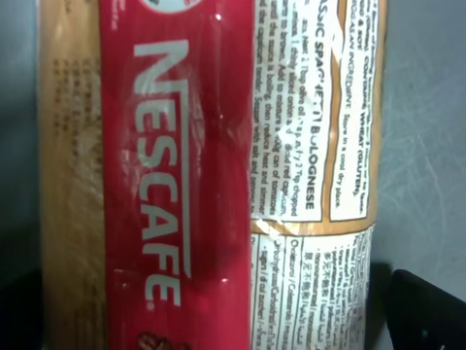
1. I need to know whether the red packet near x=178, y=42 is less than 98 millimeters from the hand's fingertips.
Yep
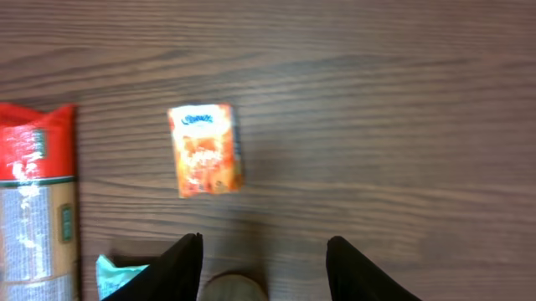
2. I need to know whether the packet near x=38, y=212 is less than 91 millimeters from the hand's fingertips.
Nope
